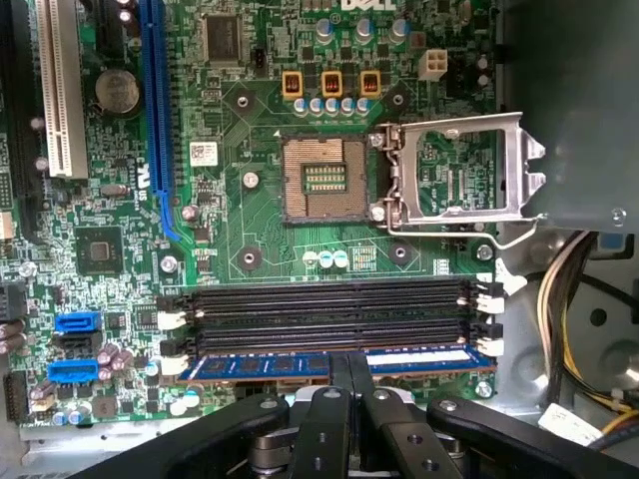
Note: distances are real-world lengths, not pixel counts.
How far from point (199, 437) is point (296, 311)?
104mm

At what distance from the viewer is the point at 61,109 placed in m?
0.171

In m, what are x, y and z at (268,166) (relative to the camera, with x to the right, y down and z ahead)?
(-0.025, -0.038, 0.191)

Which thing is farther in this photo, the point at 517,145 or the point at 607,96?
the point at 517,145

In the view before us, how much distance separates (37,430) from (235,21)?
22.8 cm

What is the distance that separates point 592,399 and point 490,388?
0.168 feet

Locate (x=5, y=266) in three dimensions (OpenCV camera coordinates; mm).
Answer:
(-151, 11, 188)

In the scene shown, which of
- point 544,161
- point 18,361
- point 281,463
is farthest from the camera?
point 18,361

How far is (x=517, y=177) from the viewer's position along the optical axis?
17.3 cm

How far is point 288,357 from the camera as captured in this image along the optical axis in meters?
0.186

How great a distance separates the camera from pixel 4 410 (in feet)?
0.622

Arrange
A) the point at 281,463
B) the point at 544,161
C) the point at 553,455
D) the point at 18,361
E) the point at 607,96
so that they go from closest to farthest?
the point at 553,455 < the point at 281,463 < the point at 607,96 < the point at 544,161 < the point at 18,361

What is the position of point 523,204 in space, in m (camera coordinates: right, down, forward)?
(0.090, -0.018, 0.173)

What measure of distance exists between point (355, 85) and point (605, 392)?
0.197m

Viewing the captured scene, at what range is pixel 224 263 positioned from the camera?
0.636 feet

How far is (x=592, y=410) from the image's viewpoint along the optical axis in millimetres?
200

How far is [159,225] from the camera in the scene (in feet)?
0.626

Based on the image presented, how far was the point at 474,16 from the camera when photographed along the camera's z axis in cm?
19.0

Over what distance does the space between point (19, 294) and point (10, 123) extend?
0.079 meters

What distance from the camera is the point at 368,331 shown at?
0.195m

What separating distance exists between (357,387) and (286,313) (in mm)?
74

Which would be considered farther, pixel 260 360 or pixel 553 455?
pixel 260 360

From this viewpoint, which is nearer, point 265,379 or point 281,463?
point 281,463
